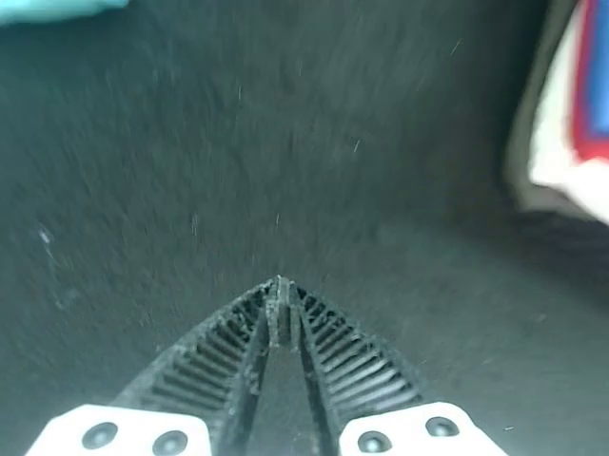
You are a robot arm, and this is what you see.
Query: In this picture, how far from the camera is the point at <529, 428> (centimeters)? No need to be exact.
Result: I'd estimate 24 cm.
Query: Need depth of the point at <434, 120> from the camera. (in centimeters) No need to be exact.
Result: 23 cm or so.
Query: Estimate how far from the lens the point at <432, 83> is. (in centimeters) No need to be exact.
Result: 23 cm.
Query: If I'm looking through this camera, how far away is the point at <188, 187> (centimeters)? No need to be exact.
Result: About 22 cm.
Query: From the point at <188, 187>, how far is the point at <434, 120> (centimeters)? No need to be exact.
Result: They're about 13 cm apart.
Query: Please report the distance between the lens and the point at <206, 76>. (in centimeters) No need to be exact.
Result: I'd estimate 22 cm.
